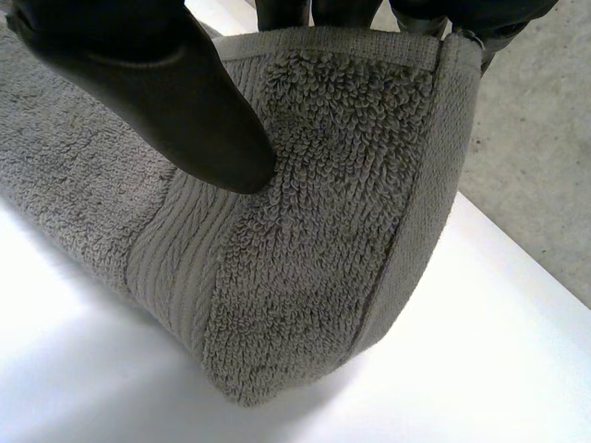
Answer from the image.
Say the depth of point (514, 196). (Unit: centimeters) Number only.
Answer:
56.0
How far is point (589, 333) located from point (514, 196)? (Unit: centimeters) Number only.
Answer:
21.0
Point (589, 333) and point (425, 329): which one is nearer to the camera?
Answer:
point (425, 329)
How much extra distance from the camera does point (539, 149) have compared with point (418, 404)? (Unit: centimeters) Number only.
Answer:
24.6
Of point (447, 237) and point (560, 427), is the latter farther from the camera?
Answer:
Nope.
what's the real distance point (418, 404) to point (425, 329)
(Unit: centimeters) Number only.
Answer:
7.6
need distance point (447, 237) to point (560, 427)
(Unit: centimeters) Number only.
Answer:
22.6
